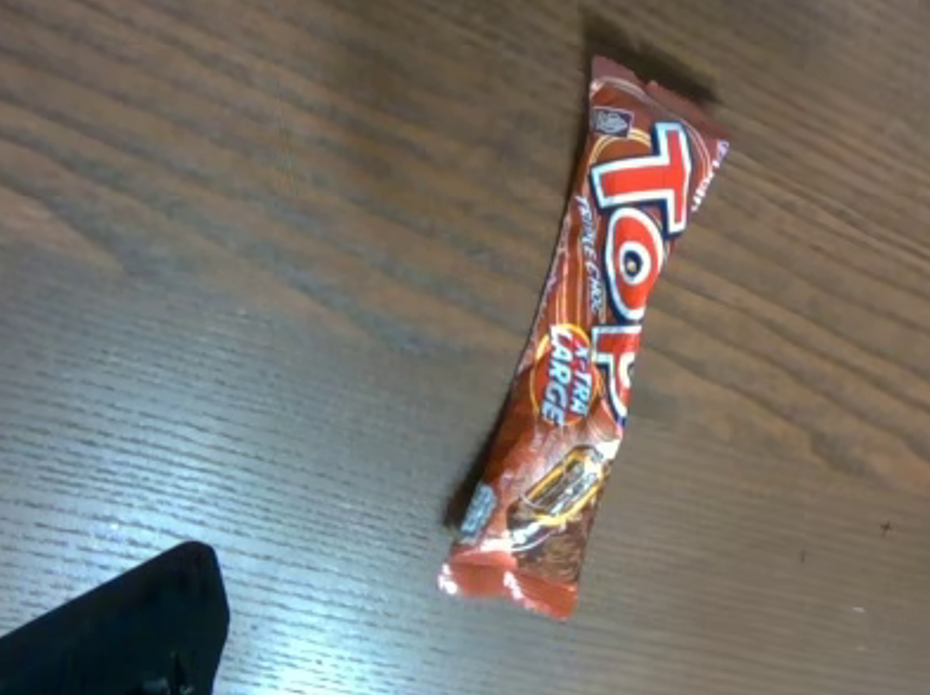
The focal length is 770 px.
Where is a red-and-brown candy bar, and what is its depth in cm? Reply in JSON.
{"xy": [654, 152], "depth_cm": 22.3}
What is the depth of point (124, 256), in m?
0.219
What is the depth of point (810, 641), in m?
0.307
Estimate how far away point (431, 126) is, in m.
0.238
